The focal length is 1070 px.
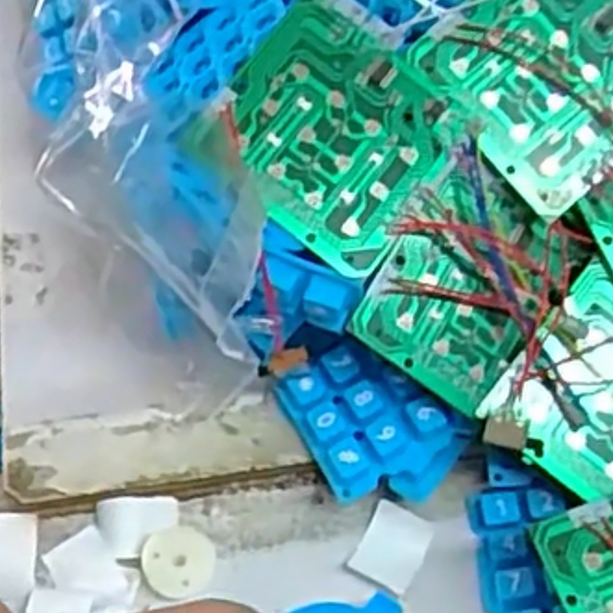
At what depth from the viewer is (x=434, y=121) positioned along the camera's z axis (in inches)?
13.33

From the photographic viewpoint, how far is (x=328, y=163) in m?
0.335

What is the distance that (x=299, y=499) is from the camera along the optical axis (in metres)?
0.360

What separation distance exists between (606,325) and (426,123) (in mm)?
86

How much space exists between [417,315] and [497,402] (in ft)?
0.125

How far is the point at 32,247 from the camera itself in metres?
0.404

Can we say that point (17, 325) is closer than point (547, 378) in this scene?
No

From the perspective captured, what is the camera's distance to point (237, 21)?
381 millimetres

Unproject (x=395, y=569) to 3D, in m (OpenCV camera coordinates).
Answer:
(0.029, 0.086, 0.349)

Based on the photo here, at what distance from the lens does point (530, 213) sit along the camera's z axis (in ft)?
1.135

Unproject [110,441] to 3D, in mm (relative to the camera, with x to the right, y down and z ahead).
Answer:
(-65, 45, 354)

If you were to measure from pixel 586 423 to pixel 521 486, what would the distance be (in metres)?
0.032

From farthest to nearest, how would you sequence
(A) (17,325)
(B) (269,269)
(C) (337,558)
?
(A) (17,325) > (C) (337,558) > (B) (269,269)

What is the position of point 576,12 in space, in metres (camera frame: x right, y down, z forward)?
(0.088, -0.096, 0.348)

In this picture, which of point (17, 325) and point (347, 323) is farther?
point (17, 325)

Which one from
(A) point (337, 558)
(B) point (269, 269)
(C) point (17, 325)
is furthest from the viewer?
(C) point (17, 325)

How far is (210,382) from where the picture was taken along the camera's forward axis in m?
0.362

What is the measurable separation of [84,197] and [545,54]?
16.5 cm

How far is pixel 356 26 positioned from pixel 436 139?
0.045 m

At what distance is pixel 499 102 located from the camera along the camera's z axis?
0.342 m

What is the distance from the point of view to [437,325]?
334 mm

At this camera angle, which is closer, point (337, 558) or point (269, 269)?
point (269, 269)

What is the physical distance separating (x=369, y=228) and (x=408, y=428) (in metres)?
0.066
